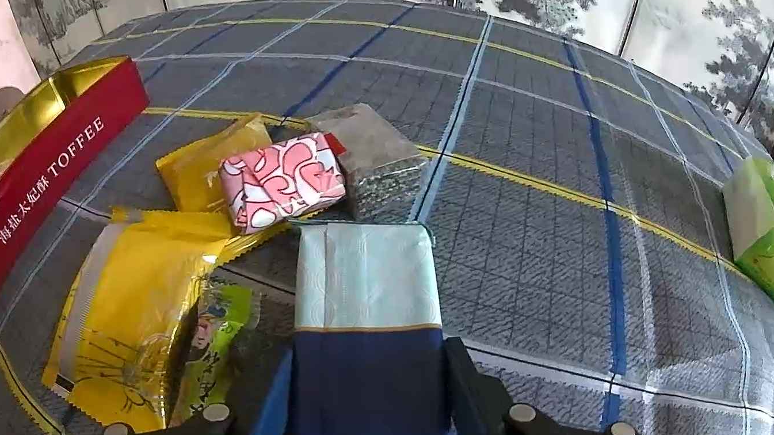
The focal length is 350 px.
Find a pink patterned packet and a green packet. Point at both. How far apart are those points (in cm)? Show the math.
Pink patterned packet: pixel (286, 178), depth: about 13.7 cm
Green packet: pixel (229, 308), depth: about 11.8 cm
Difference in the image plane: about 5.2 cm
Depth difference = 13.7 - 11.8 = 1.9 cm
Total distance = sqrt(difference in the image plane^2 + depth difference^2) = sqrt(5.2^2 + 1.9^2) = 5.5 cm
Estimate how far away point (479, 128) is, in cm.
21.0
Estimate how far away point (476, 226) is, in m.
0.16
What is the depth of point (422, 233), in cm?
13.8
